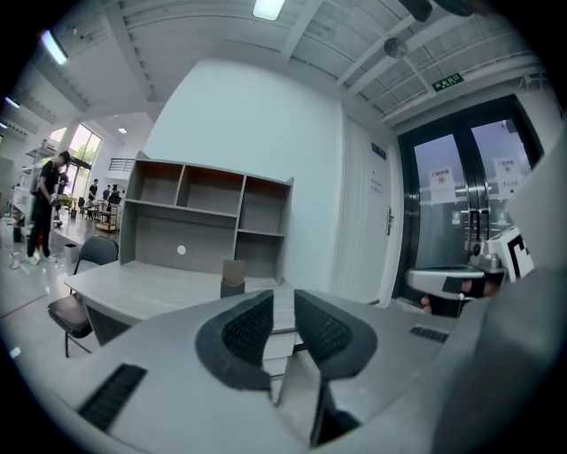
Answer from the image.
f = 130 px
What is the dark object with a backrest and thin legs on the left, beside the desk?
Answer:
It is a chair.
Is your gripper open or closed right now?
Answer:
My gripper is open, with a gap between its two fingers.
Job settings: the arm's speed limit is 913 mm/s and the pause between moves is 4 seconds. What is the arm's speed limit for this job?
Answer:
The arm's speed limit is 913 mm/s.
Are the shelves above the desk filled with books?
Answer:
No, they look empty.
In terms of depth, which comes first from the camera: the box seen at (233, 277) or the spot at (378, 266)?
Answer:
the box seen at (233, 277)
